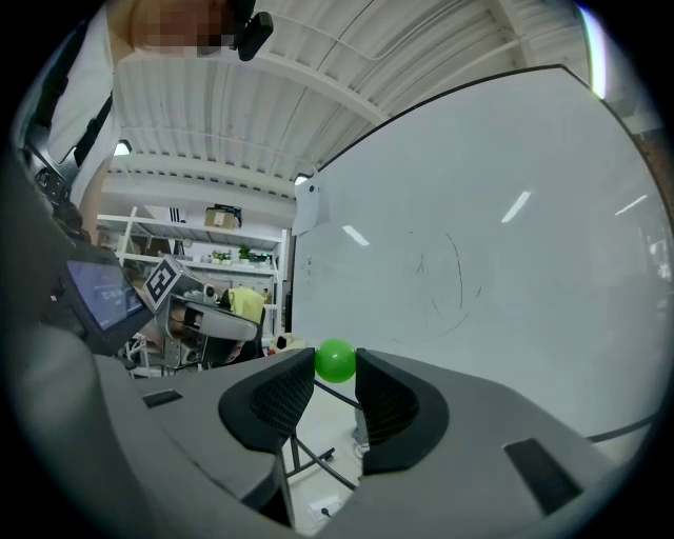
The straight-line distance between the small green ball magnet at (x=337, y=361) and the surface at (x=361, y=122) is 208 centimeters.
The scene depth at the small green ball magnet at (x=337, y=361) is 10 centimeters.
Seen from the camera, of the surface at (x=443, y=330) and the surface at (x=361, y=122) the further one is the surface at (x=361, y=122).
The surface at (x=291, y=128) lies at roughly 141 centimeters from the camera.
The depth of the surface at (x=475, y=192) is 24 centimeters.
